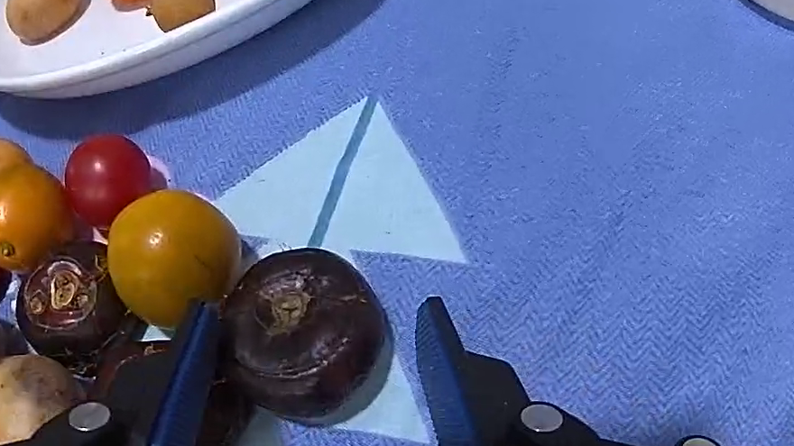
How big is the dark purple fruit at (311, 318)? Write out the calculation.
Actual span: about 3.9 cm
Endpoints: (247, 394), (355, 268)
Span in the image = sqrt((355 - 247)^2 + (394 - 268)^2) = 166 px
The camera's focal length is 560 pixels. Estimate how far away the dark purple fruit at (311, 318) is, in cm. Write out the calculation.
Distance = focal length * actual span / span in the image = 560 * 3.9 / 166 = 13.2 cm
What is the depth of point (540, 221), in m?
0.150
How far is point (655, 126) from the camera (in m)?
0.159
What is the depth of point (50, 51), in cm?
26.2
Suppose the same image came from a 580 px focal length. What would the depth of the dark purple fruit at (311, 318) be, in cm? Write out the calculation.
Distance = focal length * actual span / span in the image = 580 * 3.9 / 166 = 13.6 cm
